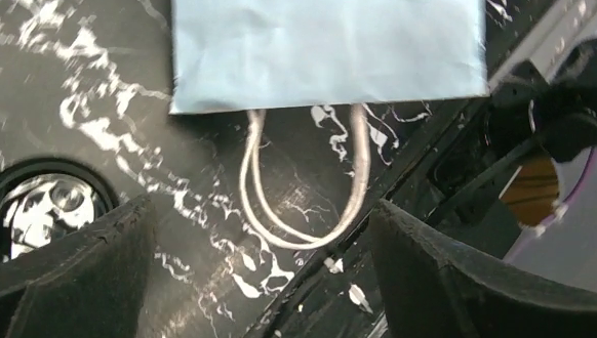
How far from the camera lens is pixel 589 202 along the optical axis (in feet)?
1.683

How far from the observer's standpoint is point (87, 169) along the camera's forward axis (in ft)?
0.947

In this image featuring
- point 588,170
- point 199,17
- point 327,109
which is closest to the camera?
point 199,17

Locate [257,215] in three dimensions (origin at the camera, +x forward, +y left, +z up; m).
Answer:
(0.352, 0.033, -0.037)

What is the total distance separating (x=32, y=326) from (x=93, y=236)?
0.037 m

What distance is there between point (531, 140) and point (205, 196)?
0.923ft

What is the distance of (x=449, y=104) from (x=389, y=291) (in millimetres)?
369

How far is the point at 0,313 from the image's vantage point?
0.194ft

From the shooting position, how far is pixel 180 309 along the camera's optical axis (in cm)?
31.7

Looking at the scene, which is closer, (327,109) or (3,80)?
(3,80)

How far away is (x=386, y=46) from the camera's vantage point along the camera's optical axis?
0.706 feet

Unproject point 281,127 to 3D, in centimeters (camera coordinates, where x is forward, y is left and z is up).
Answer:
(37.3, 1.5, 3.5)

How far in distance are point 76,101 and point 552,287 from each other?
1.031ft

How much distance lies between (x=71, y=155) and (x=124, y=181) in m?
0.041

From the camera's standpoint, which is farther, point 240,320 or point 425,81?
point 240,320

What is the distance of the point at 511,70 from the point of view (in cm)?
50.0

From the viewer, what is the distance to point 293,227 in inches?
14.30

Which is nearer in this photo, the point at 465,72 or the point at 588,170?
the point at 465,72

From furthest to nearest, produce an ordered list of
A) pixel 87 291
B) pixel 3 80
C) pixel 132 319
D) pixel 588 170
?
pixel 588 170
pixel 3 80
pixel 132 319
pixel 87 291

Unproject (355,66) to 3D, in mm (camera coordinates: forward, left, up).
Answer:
(222, -28, 51)

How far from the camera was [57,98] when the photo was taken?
304 mm

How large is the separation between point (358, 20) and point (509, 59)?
349 millimetres

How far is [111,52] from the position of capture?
324 mm
